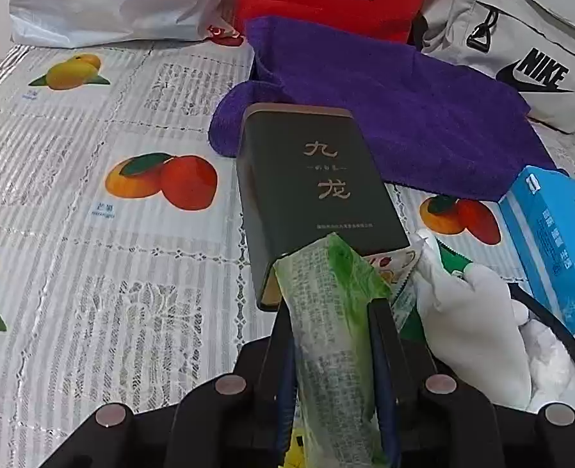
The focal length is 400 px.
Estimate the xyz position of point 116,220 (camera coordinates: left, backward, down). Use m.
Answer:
(0.115, -0.247, -0.008)

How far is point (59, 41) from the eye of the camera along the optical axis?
13.63 inches

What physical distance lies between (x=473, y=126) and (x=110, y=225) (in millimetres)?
389

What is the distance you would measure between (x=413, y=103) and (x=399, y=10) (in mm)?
132

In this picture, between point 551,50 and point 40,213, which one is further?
point 551,50

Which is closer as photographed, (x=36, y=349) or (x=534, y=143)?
(x=36, y=349)

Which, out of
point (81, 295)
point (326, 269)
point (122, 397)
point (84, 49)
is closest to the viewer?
point (326, 269)

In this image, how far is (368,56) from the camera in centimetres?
41.8

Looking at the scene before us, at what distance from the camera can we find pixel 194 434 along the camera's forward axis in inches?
2.56

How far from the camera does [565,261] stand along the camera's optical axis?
244 mm

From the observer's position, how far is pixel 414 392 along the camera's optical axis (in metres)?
0.074

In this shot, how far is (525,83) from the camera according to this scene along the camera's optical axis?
44.3 cm

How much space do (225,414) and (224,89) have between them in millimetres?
338

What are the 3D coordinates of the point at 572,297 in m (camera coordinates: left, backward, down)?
(-0.207, -0.232, 0.051)

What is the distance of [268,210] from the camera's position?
202 mm

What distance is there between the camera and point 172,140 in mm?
301

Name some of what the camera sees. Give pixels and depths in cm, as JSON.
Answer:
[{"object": "purple towel", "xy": [391, 111], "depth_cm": 38.1}, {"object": "dark green tin", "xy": [314, 181], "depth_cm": 21.5}, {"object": "white glove", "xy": [474, 342], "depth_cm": 20.2}, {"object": "blue tissue pack", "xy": [570, 252], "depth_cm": 24.2}, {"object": "fruit-print tablecloth", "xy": [52, 277], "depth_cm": 21.2}]
